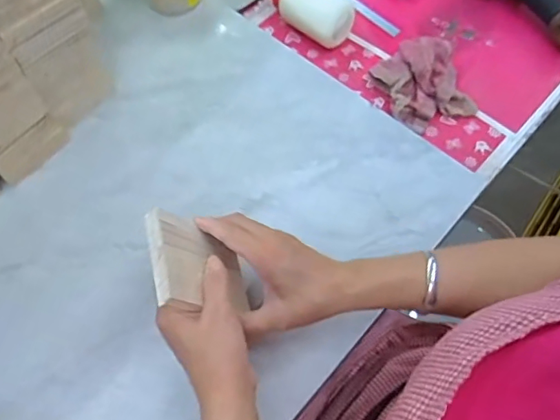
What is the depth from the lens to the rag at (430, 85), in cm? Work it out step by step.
Edges: (420, 36), (452, 117)
Actual span across the view ~ 10.9 cm
Apparent span = sqrt((452 - 420)**2 + (117 - 36)**2) = 87 px
Focal length ~ 500 px
Depth = focal length * actual span / apparent span = 500 * 10.9 / 87 = 62.6 cm
